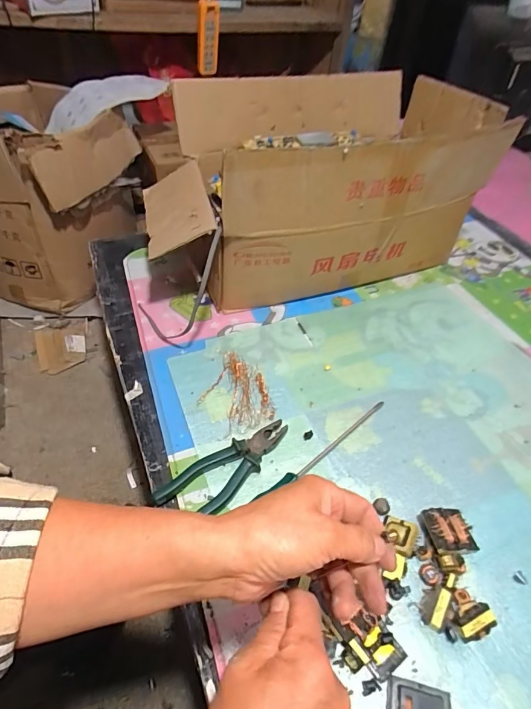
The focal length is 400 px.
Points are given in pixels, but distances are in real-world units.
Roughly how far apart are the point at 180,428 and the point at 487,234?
0.902 meters

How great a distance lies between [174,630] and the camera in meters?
0.647

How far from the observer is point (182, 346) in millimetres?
689

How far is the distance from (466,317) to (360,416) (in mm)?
344

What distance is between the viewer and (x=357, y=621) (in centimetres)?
41.1

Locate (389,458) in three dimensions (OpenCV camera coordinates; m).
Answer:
(0.176, 0.146, 0.561)

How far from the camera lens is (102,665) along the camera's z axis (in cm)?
61.9

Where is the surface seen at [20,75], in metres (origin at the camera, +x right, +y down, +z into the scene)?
(-0.664, -0.757, 1.077)

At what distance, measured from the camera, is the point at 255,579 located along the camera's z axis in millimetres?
241

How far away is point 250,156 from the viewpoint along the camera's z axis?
1.747ft

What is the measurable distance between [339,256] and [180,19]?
1.023 metres

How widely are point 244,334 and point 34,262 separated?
67.3cm

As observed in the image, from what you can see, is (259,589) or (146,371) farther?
(146,371)

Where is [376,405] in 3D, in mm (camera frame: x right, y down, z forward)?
(174, 80, 620)

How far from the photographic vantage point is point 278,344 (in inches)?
27.68

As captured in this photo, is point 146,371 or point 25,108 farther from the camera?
point 25,108

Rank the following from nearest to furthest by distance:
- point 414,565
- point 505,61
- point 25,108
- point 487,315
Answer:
point 414,565 < point 487,315 < point 25,108 < point 505,61

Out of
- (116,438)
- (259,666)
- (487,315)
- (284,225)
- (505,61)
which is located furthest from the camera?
(505,61)

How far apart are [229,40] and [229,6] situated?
0.160 metres

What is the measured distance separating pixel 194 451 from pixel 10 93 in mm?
1135

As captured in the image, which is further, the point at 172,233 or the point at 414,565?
the point at 172,233

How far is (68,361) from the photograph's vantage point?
3.324ft

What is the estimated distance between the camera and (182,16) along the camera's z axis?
116.7 cm
